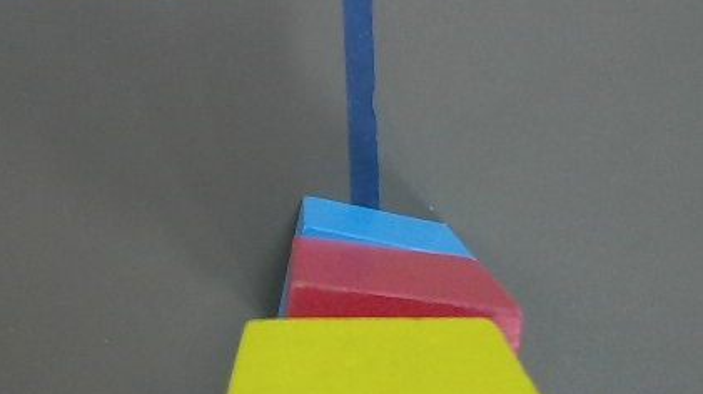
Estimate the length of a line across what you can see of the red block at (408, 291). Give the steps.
Real size ~ 5.1 cm
Endpoints: (292, 273), (519, 308)
Size in the image = sqrt((519 - 292)**2 + (308 - 273)**2) = 230 px
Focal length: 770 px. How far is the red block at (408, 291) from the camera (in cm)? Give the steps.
Distance = focal length * real size / size in the image = 770 * 5.1 / 230 = 17.1 cm
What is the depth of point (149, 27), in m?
0.261
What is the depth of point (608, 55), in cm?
26.4
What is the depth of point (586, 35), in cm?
26.4
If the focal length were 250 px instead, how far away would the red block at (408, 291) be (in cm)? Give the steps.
Distance = focal length * real size / size in the image = 250 * 5.1 / 230 = 5.5 cm
